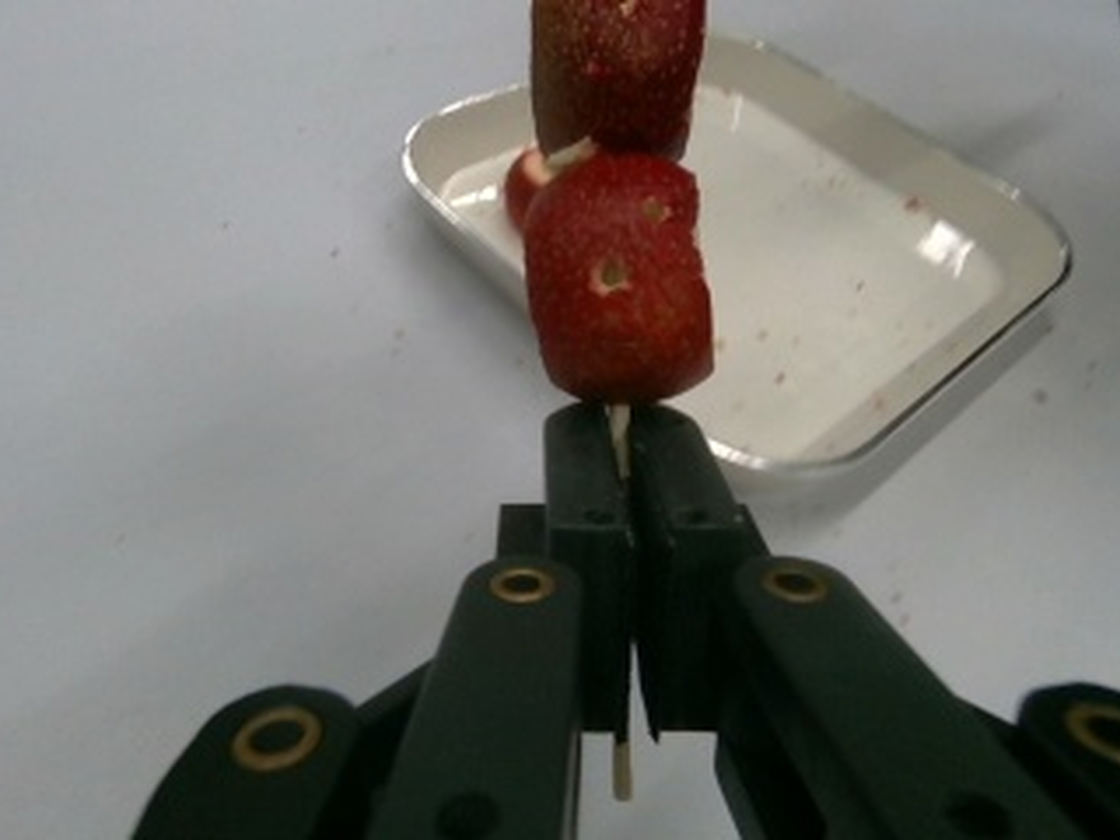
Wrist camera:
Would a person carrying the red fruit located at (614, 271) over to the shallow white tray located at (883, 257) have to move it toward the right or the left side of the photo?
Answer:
right
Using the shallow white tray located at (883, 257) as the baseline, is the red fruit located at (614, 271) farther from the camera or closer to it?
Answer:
closer
